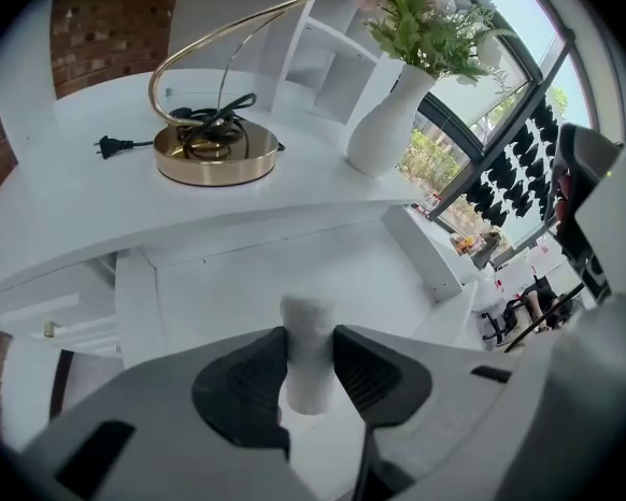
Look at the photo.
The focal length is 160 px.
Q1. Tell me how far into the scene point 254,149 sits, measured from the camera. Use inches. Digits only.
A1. 6.0

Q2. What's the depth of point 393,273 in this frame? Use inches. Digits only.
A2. 14.1

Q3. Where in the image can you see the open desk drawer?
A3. 426,256

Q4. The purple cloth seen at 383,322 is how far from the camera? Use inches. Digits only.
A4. Not found

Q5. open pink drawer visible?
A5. Nope

